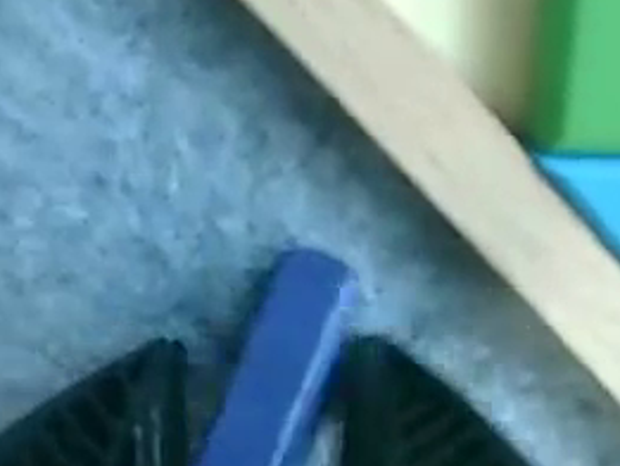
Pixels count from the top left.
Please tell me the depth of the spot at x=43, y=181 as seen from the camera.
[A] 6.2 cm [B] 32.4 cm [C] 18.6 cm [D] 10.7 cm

[D] 10.7 cm

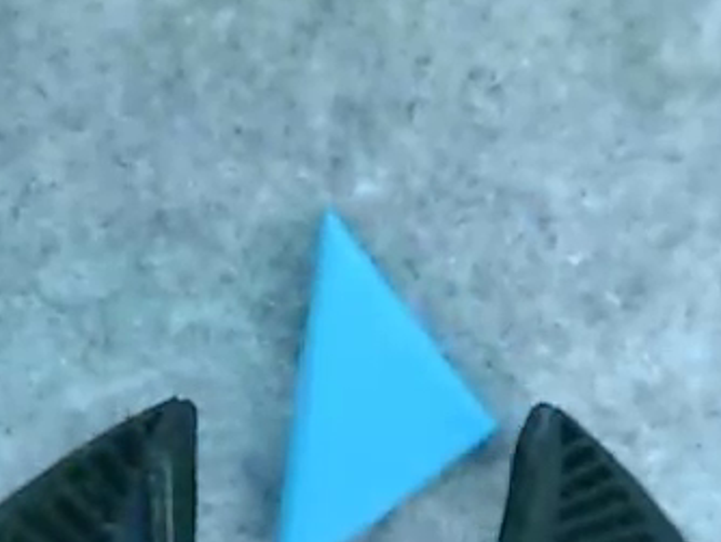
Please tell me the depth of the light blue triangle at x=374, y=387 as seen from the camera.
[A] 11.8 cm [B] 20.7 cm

[A] 11.8 cm

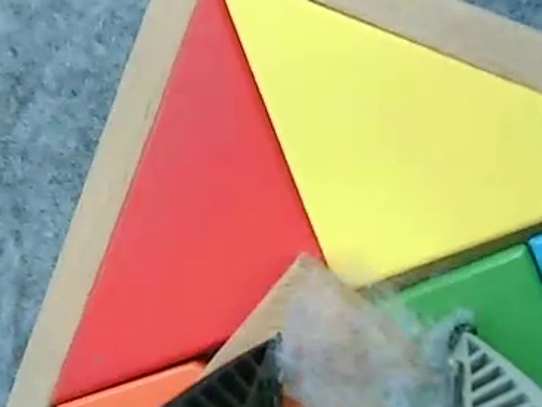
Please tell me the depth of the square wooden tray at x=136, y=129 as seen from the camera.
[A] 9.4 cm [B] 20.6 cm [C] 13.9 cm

[C] 13.9 cm

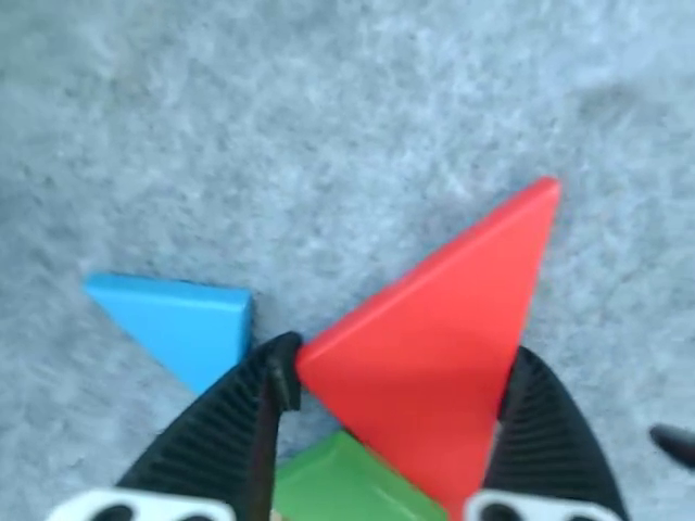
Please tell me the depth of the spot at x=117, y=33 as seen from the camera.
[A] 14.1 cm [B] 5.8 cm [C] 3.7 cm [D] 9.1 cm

[D] 9.1 cm

